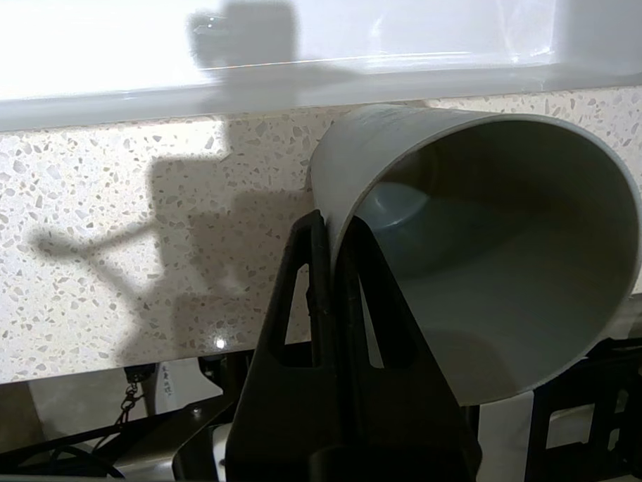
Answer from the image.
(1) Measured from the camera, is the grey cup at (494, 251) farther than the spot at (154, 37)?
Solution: no
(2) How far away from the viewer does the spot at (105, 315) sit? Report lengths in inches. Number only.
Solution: 9.2
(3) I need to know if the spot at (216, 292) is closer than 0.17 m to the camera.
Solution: no
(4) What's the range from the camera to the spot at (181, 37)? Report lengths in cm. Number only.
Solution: 31.7
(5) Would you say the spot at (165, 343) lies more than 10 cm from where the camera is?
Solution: yes
